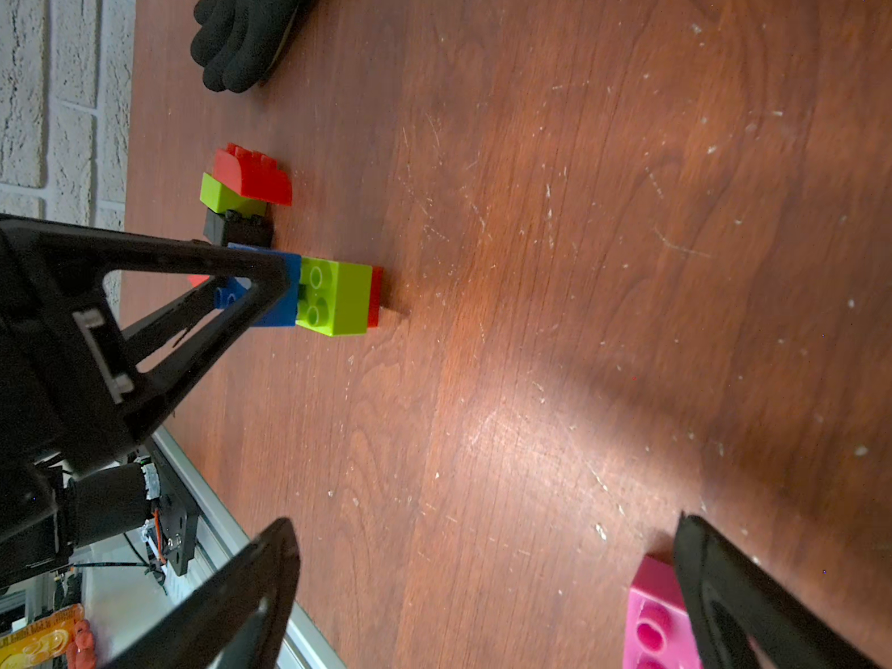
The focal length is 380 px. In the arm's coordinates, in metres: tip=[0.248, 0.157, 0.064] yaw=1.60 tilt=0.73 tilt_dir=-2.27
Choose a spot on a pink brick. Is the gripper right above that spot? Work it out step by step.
Pink brick: at (655, 619)
Going straight down, the gripper lands at: (579, 466)
Error right in the image ≈ 0.032 m
Error up in the image ≈ -0.027 m
Image right, in the arm's axes = (cos(yaw), sin(yaw)) = (cos(1.60), sin(1.60)) = (-0.029, 1.000)
Image up, in the arm's axes = (-sin(yaw), cos(yaw)) = (-1.000, -0.029)
Move = error right × image right + error up × image up = 0.032 × (-0.029, 1.000) + (-0.027) × (-1.000, -0.029) = (0.026, 0.033) m
Goal = tip + move = (0.248, 0.157) + (0.026, 0.033) = (0.274, 0.190) m
Distance to move = √(0.026² + 0.033²) = 0.042 m
Lined up (within 0.02 m)? 0.042 ≥ 0.02, so no
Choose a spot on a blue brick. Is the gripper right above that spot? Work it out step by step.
Blue brick: at (282, 307)
Going straight down, the gripper lands at: (579, 466)
Error right in the image ≈ -0.127 m
Error up in the image ≈ 0.056 m
Image right, in the arm's axes = (cos(yaw), sin(yaw)) = (cos(1.60), sin(1.60)) = (-0.029, 1.000)
Image up, in the arm's axes = (-sin(yaw), cos(yaw)) = (-1.000, -0.029)
Move = error right × image right + error up × image up = -0.127 × (-0.029, 1.000) + 0.056 × (-1.000, -0.029) = (-0.052, -0.129) m
Goal = tip + move = (0.248, 0.157) + (-0.052, -0.129) = (0.196, 0.028) m
Distance to move = √((-0.052)² + (-0.129)²) = 0.139 m
Lined up (within 0.02 m)? 0.139 ≥ 0.02, so no
